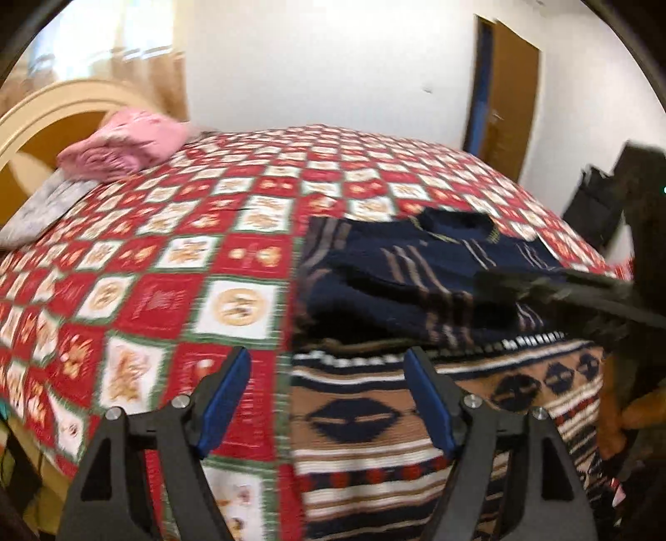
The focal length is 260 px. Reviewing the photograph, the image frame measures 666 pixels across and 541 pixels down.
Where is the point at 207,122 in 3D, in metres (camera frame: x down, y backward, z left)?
(-1.325, -1.623, 0.966)

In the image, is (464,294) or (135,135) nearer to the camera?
(464,294)

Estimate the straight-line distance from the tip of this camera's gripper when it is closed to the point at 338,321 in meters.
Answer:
0.072

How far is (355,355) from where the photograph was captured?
0.200 metres

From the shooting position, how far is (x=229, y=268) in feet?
0.942

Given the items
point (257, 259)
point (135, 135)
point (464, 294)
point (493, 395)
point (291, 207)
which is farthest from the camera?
point (135, 135)

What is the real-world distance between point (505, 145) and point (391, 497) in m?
2.694

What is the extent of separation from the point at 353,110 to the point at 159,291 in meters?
2.154

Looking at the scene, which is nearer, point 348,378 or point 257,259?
point 348,378

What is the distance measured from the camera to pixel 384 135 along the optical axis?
1.255 metres

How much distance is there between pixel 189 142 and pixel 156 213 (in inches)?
37.32

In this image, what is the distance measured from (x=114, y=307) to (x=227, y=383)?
0.826 ft

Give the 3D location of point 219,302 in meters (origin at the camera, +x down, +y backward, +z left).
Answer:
(0.019, -0.244, 0.109)

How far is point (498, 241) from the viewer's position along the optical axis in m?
0.344

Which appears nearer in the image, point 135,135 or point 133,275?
point 133,275

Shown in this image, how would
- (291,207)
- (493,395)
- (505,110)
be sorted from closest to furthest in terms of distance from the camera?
(493,395), (291,207), (505,110)

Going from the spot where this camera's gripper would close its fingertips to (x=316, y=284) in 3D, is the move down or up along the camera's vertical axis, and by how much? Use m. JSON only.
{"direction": "up", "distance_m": 0.034}

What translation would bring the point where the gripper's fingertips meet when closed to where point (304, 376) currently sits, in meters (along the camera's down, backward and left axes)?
(0.033, -0.048, 0.015)

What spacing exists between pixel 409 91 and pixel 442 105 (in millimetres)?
353

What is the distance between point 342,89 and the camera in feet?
5.399

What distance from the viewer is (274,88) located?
5.125ft

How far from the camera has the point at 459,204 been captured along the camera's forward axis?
0.482 meters

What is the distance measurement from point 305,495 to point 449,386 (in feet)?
0.376

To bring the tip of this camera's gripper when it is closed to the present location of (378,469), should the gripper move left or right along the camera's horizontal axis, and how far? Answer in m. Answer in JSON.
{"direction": "right", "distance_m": 0.035}

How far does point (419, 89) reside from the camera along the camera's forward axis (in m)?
1.652

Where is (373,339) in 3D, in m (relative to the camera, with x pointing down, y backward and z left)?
(0.046, -0.204, -0.039)

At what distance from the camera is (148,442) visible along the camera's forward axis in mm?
56
